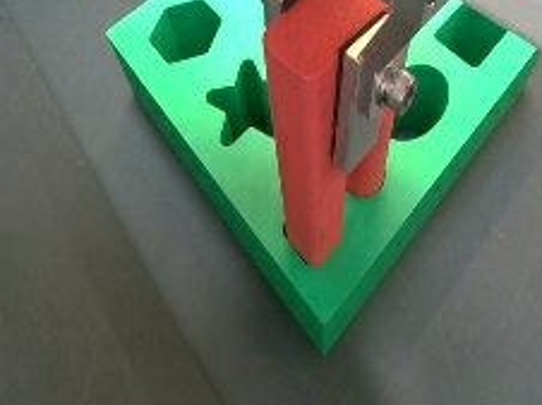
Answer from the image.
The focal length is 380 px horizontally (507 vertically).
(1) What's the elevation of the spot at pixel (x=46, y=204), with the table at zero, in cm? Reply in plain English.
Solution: It's 4 centimeters up.
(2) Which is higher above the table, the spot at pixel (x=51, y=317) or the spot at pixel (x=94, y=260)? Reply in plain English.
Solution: The spot at pixel (x=51, y=317) is higher.
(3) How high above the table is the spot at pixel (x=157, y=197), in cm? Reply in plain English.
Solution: It's 0 centimeters up.
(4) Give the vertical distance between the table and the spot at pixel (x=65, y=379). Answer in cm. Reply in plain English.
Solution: Its height is 6 centimeters.
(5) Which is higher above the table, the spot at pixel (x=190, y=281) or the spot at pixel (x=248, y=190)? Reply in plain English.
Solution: It's the spot at pixel (x=248, y=190).
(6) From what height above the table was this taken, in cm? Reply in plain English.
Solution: It's 23 centimeters up.
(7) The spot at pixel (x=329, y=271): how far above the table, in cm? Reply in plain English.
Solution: It's 5 centimeters up.
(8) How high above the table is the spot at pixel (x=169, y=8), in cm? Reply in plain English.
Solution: Its height is 5 centimeters.
